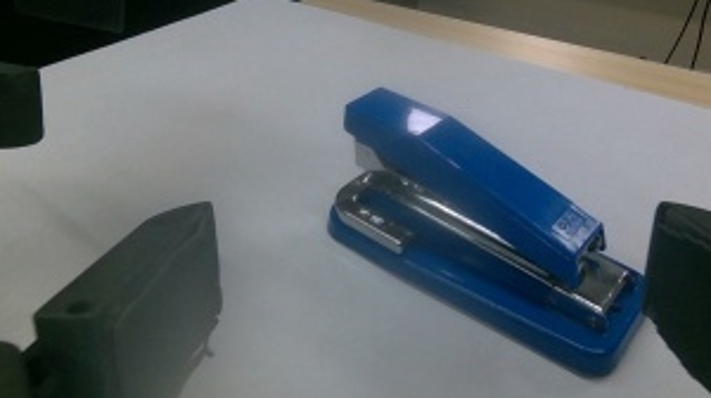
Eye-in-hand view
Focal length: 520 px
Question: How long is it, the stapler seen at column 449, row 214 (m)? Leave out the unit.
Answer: 0.128

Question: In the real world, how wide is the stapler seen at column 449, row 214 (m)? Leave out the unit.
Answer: 0.058

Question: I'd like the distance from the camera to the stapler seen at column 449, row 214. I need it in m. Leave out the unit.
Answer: 0.204

